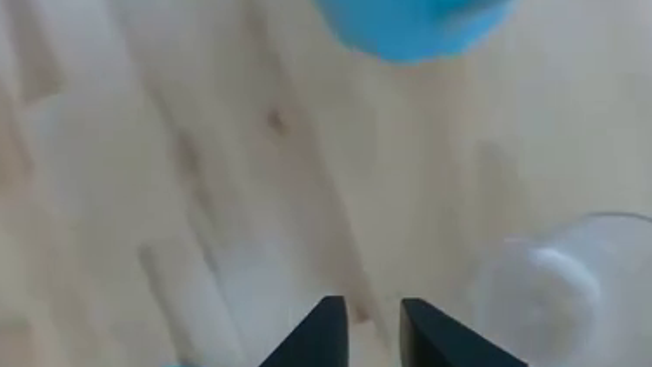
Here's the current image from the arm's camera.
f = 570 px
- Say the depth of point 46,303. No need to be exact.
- Depth: 40 centimeters.
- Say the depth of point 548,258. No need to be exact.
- Depth: 25 centimeters.
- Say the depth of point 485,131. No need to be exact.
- Depth: 26 centimeters.
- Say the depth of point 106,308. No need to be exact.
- Depth: 39 centimeters.
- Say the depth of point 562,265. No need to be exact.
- Depth: 24 centimeters.
